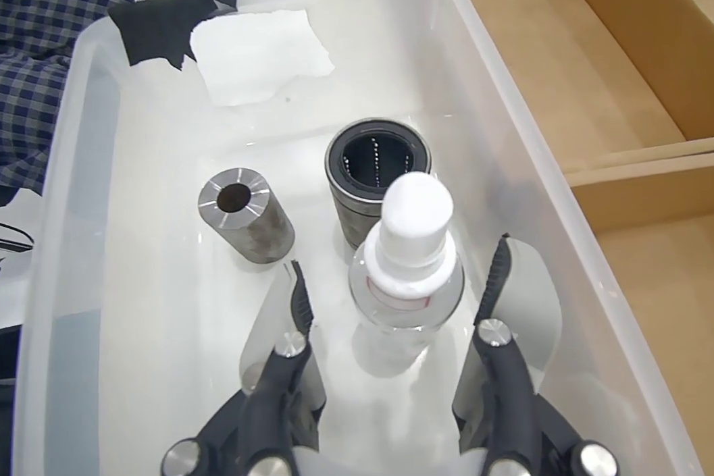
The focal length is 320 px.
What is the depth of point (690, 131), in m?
0.24
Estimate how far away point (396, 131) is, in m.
0.16
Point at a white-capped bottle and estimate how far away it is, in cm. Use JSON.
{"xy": [409, 283], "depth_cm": 9.0}
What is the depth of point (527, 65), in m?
0.28
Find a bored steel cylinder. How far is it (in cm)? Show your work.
Pixel: (246, 217)
Opposite edges: (211, 178), (289, 250)
Apparent span = √((289 − 211)² + (250 − 178)²) = 106 px
Physical span ≈ 5.9 cm
Depth = focal length × physical span ÷ apparent span = 320 × 5.9 ÷ 106 = 17.8 cm
